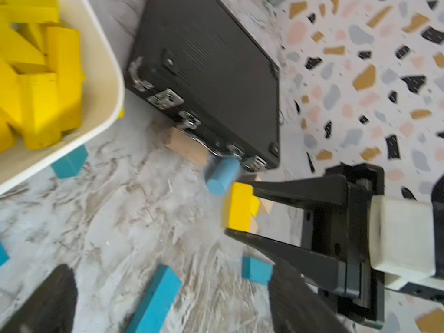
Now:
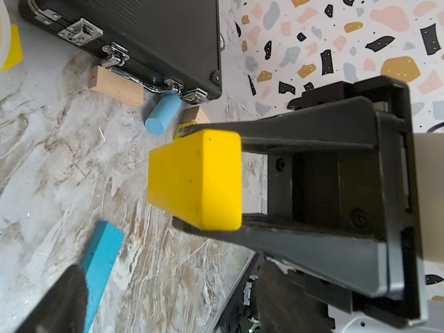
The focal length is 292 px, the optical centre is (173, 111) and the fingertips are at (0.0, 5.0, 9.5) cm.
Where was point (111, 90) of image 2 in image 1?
[181, 149]
